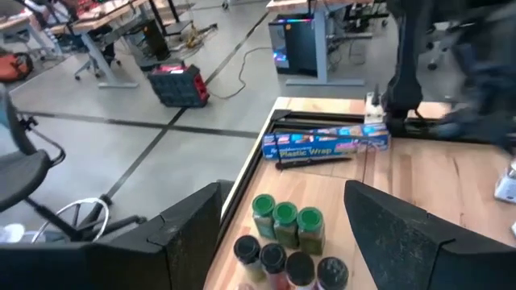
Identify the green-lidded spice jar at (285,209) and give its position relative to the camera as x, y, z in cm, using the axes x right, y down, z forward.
(4.7, 11.3, 47.0)
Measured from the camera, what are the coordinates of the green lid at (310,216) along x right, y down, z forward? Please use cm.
(8.9, 12.0, 45.2)
